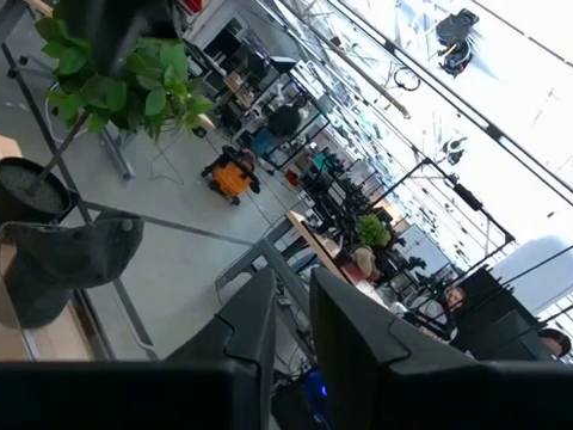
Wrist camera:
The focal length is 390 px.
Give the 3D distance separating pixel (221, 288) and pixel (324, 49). ~327.3 cm.
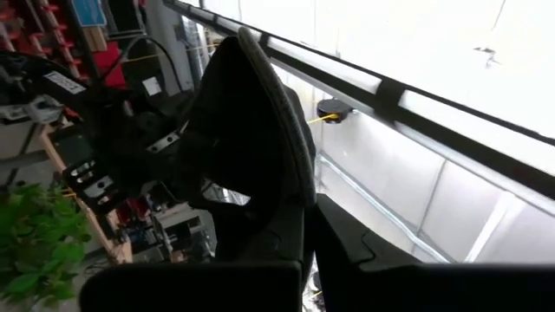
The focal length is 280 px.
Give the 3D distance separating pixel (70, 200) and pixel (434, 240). ~249.4 cm.
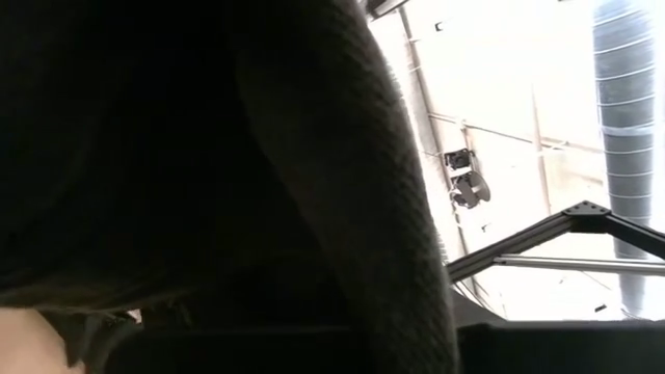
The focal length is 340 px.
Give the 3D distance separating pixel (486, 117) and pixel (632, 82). ~168.8 cm.
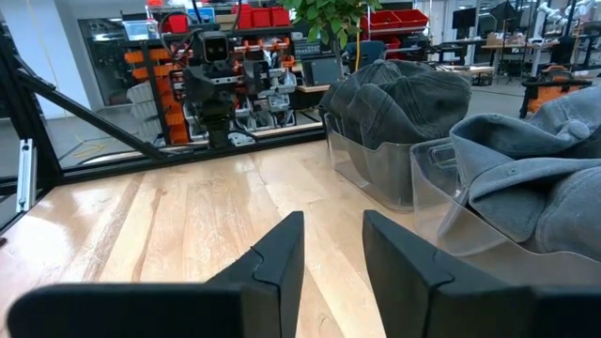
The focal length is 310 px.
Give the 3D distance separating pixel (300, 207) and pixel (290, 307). ~41.0 cm.
